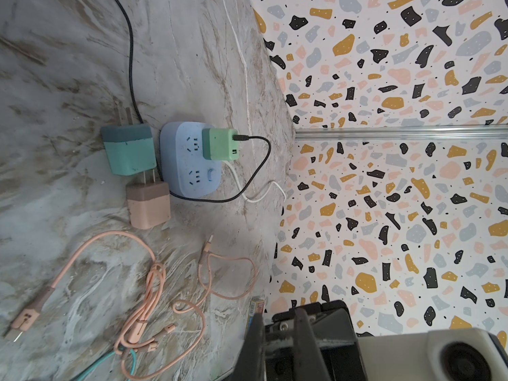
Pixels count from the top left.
how wide the green adapter at (220, 145) is?
Answer:
Around 5.1 cm
What's the spatial distance between the green adapter at (220, 145) and the teal adapter at (129, 140)?
Answer:
Around 11.3 cm
How far does the camera sit from the green adapter at (220, 145)?
Answer:
Around 31.5 cm
